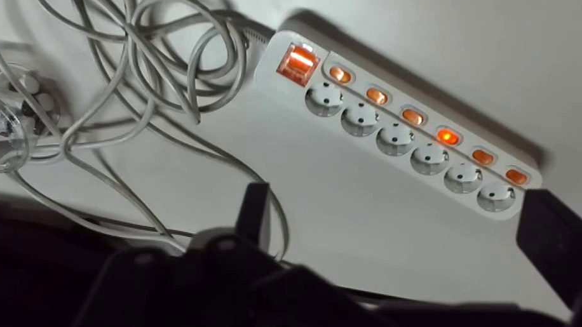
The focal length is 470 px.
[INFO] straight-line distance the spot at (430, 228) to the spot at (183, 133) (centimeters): 33
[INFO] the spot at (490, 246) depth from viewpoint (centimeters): 58
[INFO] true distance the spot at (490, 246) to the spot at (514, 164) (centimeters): 16
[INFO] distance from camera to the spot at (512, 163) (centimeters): 46
